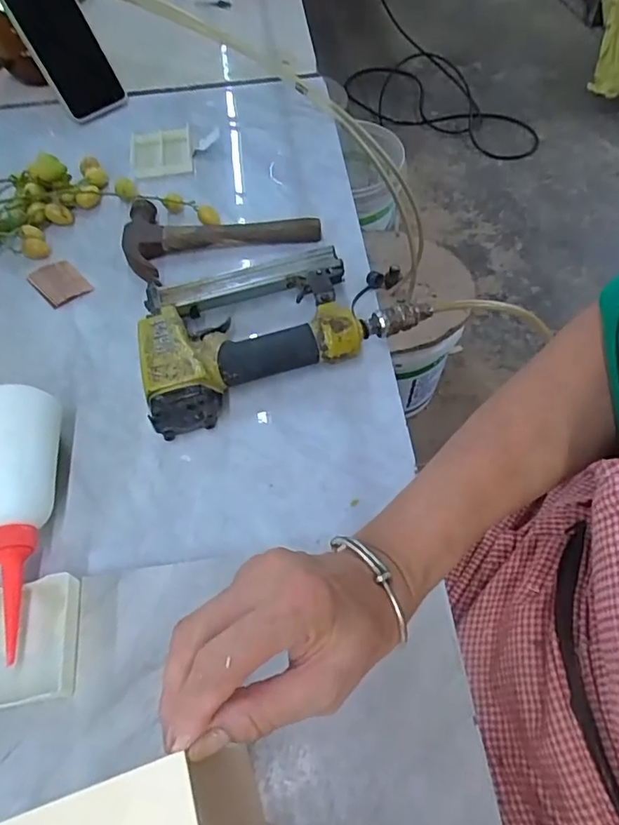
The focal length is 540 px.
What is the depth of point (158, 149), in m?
0.610
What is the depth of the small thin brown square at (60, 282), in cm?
51.6
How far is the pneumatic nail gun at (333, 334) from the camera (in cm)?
45.2
